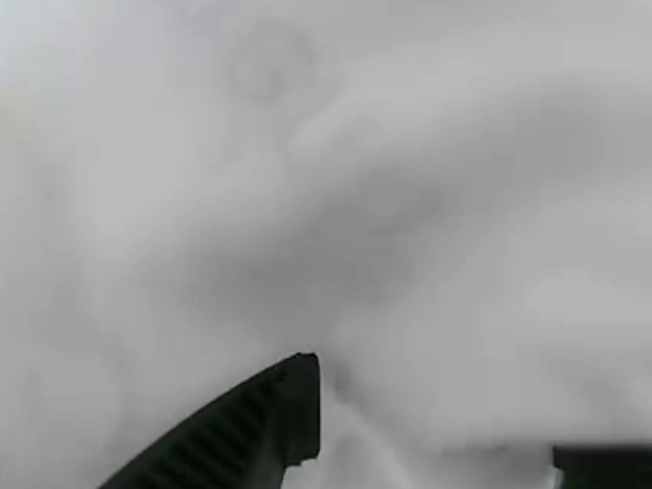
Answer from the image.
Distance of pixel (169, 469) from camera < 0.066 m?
No.
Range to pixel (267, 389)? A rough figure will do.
Around 0.12 m.
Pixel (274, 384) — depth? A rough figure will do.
Around 0.12 m.
